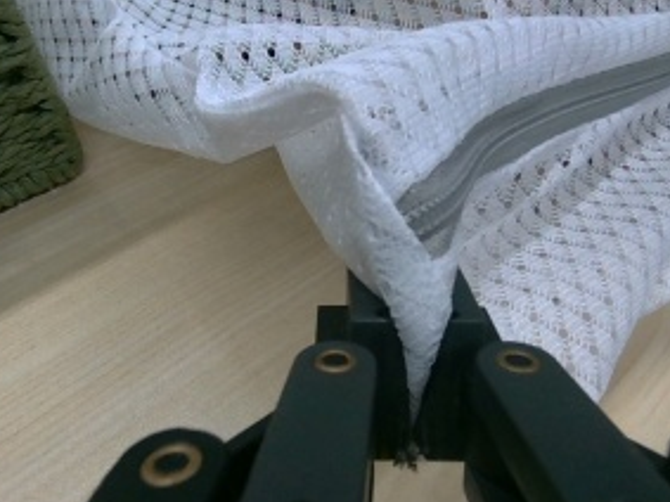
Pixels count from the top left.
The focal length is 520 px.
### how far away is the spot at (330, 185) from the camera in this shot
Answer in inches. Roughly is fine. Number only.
4

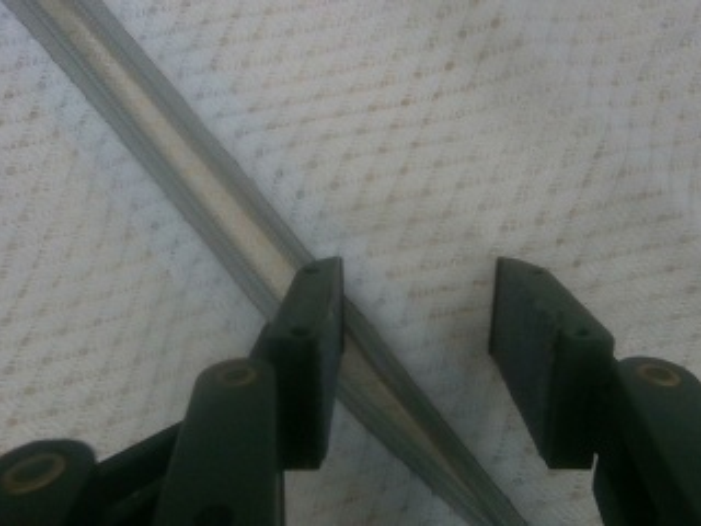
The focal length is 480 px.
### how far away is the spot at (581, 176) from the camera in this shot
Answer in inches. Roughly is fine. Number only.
5

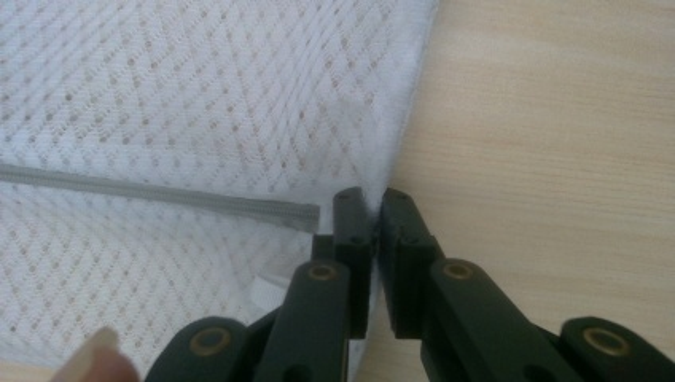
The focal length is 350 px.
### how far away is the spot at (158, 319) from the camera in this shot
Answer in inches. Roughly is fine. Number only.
5

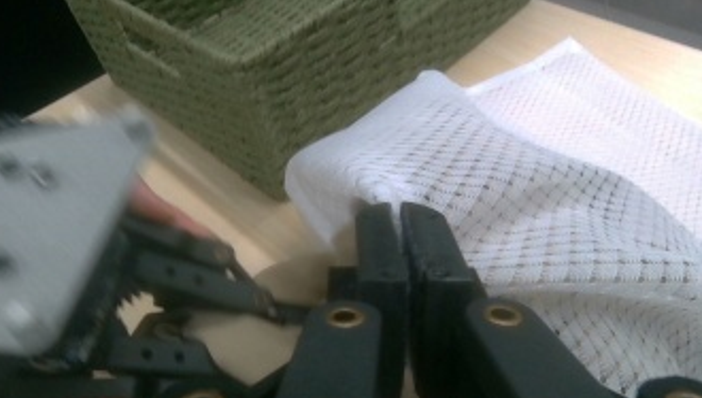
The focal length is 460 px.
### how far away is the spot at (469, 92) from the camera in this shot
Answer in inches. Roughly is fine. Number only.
16

